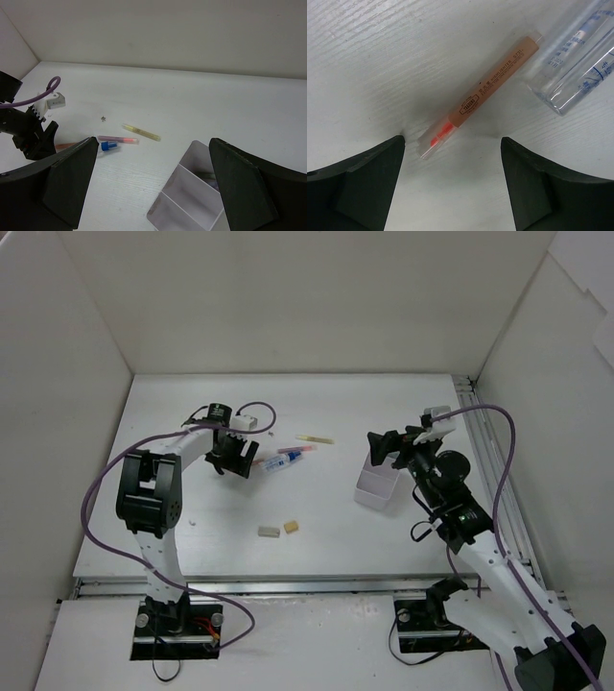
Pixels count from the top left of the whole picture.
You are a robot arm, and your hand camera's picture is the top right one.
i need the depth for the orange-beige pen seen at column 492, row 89 13.0 cm
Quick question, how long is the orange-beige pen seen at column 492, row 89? 11.8 cm
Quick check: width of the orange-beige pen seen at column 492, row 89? 1.3 cm
